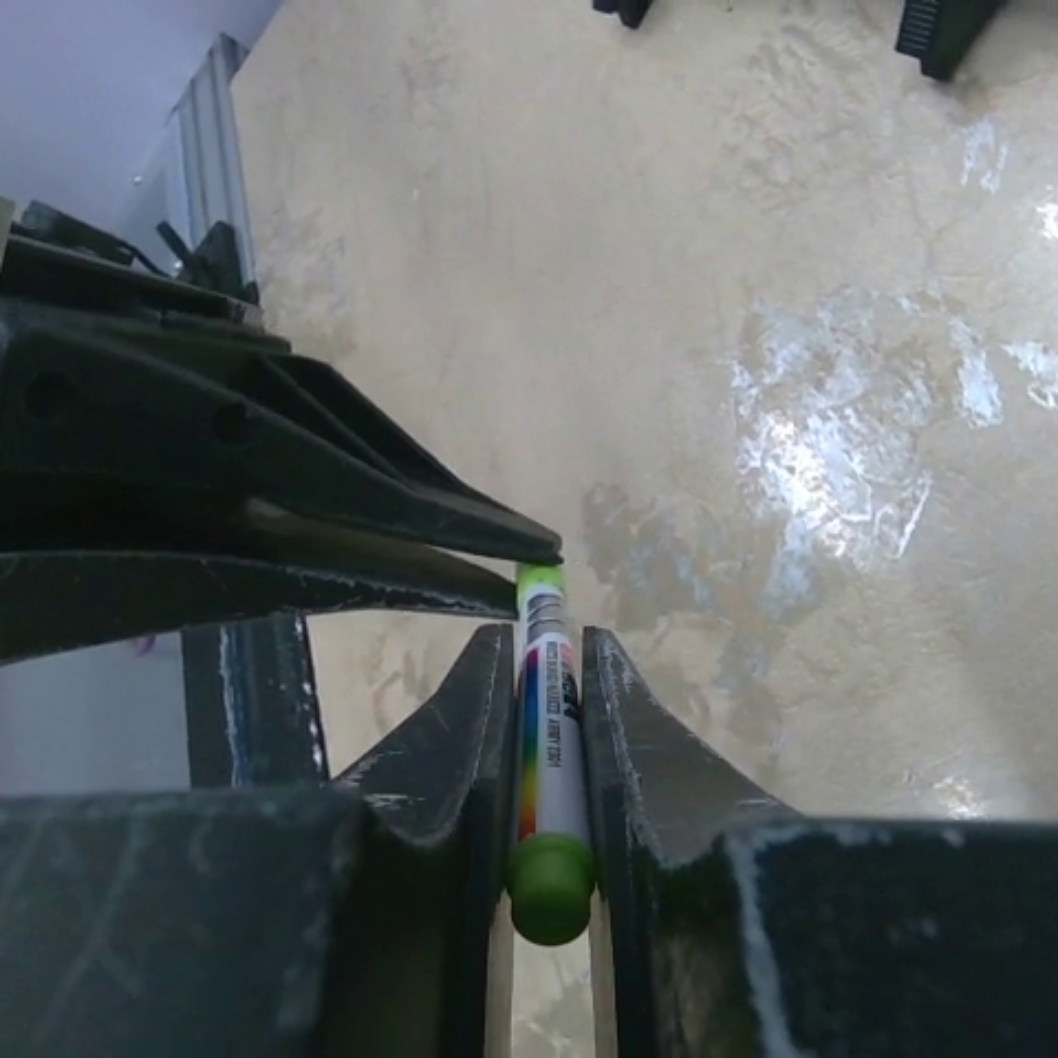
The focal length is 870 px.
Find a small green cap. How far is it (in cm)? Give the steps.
Location: (552, 865)
Edges: (551, 834), (551, 944)
Span in pixels = 944 − 834 = 110 px
True span ≈ 1.1 cm
Distance = focal length × true span ÷ span in pixels = 870 × 1.1 ÷ 110 = 8.7 cm
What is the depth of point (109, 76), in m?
0.663
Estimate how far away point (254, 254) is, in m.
0.563
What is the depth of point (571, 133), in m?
0.370
